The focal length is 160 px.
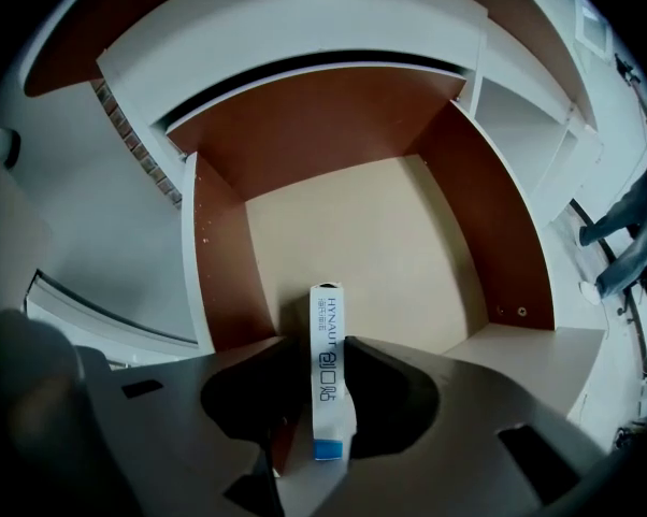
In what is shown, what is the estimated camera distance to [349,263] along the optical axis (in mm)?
163

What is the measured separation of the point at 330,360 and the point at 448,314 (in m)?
0.147

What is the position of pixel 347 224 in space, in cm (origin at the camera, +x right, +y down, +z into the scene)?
(2.6, -3.7, 17.0)

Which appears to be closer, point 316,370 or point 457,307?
point 316,370

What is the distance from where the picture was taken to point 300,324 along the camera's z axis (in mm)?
155

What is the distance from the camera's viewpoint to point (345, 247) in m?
0.166

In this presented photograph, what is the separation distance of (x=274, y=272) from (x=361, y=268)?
3.52 inches

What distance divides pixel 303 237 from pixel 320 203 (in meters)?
0.043

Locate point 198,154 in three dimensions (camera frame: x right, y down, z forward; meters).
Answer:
(-0.097, -0.080, 0.093)

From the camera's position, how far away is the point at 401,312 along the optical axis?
0.153 meters

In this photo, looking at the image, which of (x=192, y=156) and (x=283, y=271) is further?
(x=283, y=271)

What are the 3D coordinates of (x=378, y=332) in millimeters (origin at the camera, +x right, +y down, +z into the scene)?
(55, 74, 151)

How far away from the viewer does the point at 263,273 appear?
16.5cm

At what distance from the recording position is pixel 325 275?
0.162 metres

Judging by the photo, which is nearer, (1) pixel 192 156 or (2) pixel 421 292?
(1) pixel 192 156

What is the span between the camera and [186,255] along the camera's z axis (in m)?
0.078

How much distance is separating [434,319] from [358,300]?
89 mm

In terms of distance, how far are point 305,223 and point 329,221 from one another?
1.00 inches

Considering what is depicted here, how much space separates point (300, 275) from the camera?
0.535 ft

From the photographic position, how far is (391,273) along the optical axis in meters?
0.160

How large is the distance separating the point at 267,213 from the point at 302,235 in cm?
5.0
